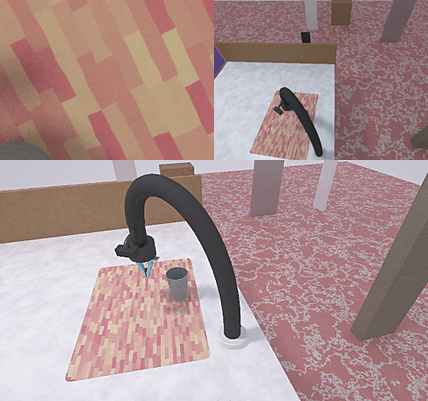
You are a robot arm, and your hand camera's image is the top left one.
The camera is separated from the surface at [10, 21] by 23.8 cm.
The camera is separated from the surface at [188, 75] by 23.6 cm.
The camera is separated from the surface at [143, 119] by 24.4 cm.
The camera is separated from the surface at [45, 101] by 24.7 cm.
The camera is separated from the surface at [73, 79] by 24.2 cm.
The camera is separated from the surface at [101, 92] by 24.3 cm.
